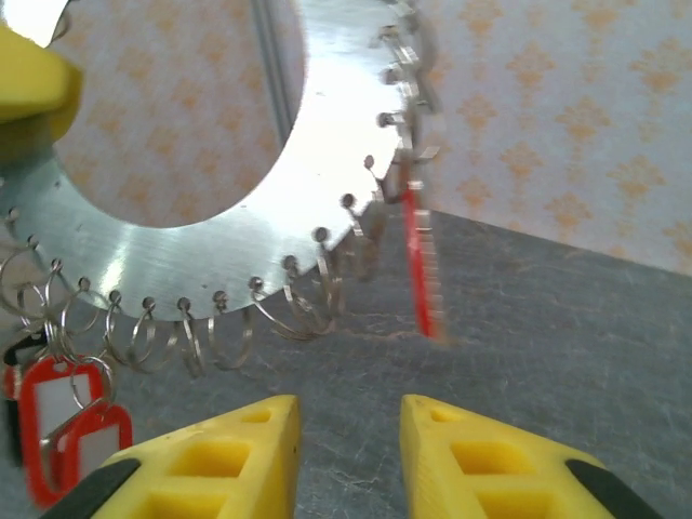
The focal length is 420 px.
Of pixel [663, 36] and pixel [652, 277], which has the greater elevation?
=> pixel [663, 36]
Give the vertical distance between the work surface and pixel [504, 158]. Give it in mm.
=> 99 millimeters
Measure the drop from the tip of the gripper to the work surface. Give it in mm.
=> 249 millimeters
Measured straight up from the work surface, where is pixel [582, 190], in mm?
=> 71 millimeters
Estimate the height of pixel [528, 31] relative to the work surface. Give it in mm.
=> 262 millimeters
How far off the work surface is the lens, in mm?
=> 328 millimeters
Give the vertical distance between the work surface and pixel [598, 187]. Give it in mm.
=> 78 millimeters
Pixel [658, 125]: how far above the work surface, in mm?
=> 160 millimeters
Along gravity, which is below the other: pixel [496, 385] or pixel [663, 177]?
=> pixel [496, 385]
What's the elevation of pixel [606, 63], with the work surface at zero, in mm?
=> 225 millimeters
